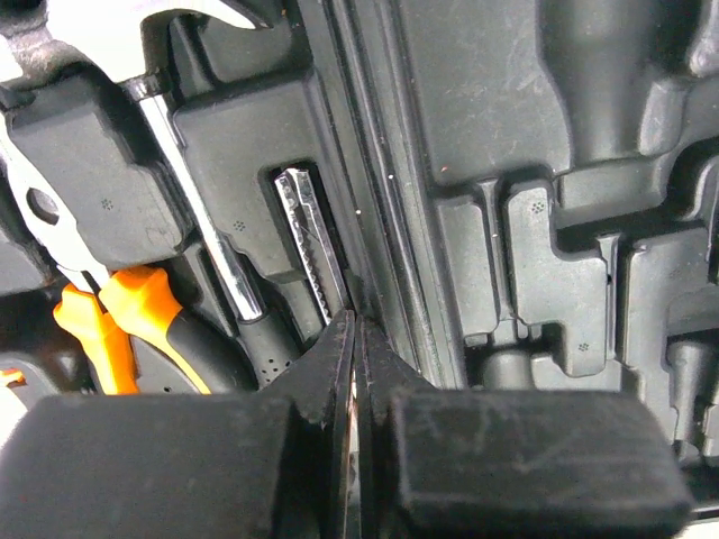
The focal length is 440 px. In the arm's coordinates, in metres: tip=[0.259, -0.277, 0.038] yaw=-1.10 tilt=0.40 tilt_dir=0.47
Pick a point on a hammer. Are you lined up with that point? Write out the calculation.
Hammer: pixel (118, 36)
Where the gripper would land: (353, 321)
Offset right in the image: about -0.060 m
Offset up in the image: about 0.085 m
Image right, in the arm's axes = (cos(yaw), sin(yaw)) = (cos(-1.10), sin(-1.10)) = (0.454, -0.891)
Image up, in the arm's axes = (-sin(yaw), cos(yaw)) = (0.891, 0.454)
Move = offset right * image right + offset up * image up = -0.060 * (0.454, -0.891) + 0.085 * (0.891, 0.454) = (0.048, 0.092) m
Target = tip + move = (0.259, -0.277) + (0.048, 0.092) = (0.307, -0.185) m
Distance to move = sqrt(0.048^2 + 0.092^2) = 0.104 m
Lined up (within 0.02 m)? 0.104 >= 0.02, so no
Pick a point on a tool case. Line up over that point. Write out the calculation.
Tool case: pixel (508, 156)
Where the gripper would land: (353, 321)
Offset right in the image: about 0.045 m
Offset up in the image: about 0.056 m
Image right, in the arm's axes = (cos(yaw), sin(yaw)) = (cos(-1.10), sin(-1.10)) = (0.454, -0.891)
Image up, in the arm's axes = (-sin(yaw), cos(yaw)) = (0.891, 0.454)
Move = offset right * image right + offset up * image up = 0.045 * (0.454, -0.891) + 0.056 * (0.891, 0.454) = (0.070, -0.015) m
Target = tip + move = (0.259, -0.277) + (0.070, -0.015) = (0.329, -0.292) m
Distance to move = sqrt(0.070^2 + (-0.015)^2) = 0.072 m
Already lined up (within 0.02 m)? 0.072 >= 0.02, so no
